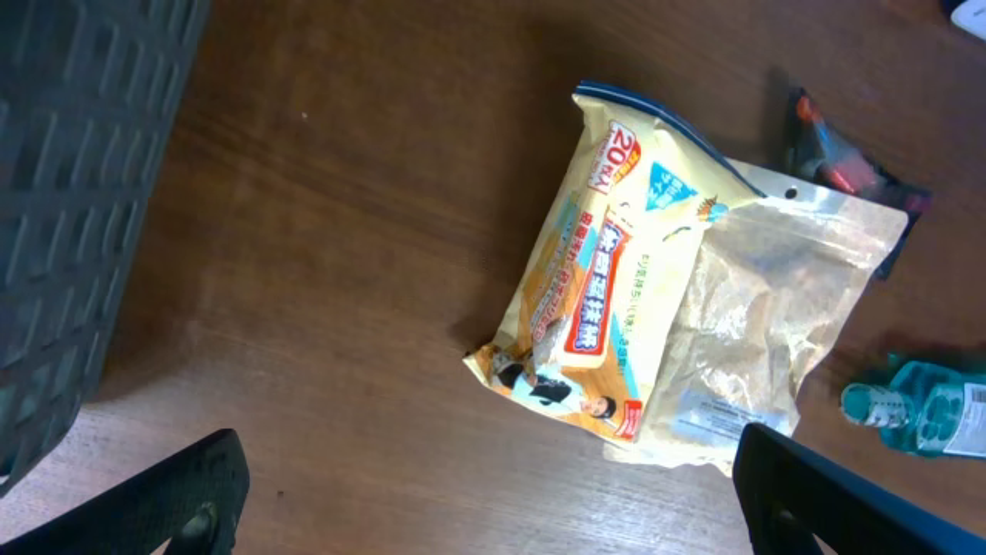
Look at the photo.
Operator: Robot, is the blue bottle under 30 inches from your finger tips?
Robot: yes
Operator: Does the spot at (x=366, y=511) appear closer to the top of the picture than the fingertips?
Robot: no
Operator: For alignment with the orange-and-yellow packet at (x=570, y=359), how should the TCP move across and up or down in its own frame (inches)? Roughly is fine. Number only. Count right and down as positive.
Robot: 2, 4
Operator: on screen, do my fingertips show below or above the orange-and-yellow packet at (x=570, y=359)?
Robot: below
